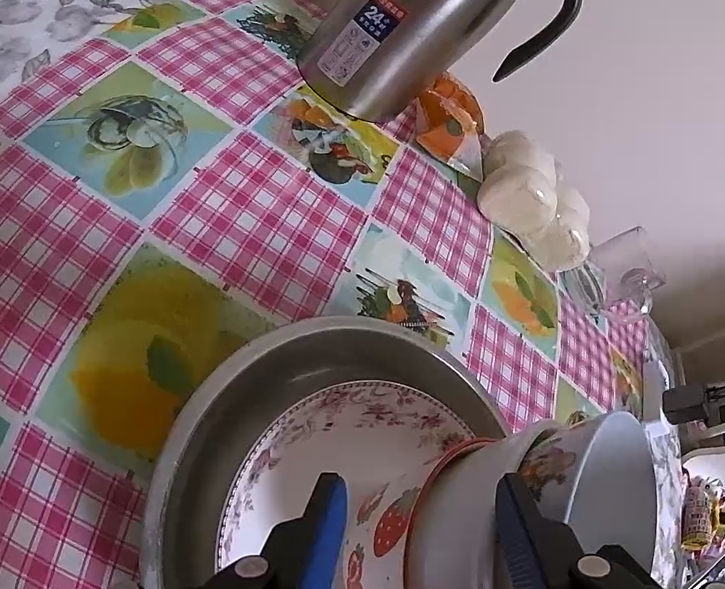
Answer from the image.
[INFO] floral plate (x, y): (306, 447)
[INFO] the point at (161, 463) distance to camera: 131 mm
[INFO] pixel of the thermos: (420, 20)
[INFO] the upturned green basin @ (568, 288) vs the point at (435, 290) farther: not in the image
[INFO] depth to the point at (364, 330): 215 mm
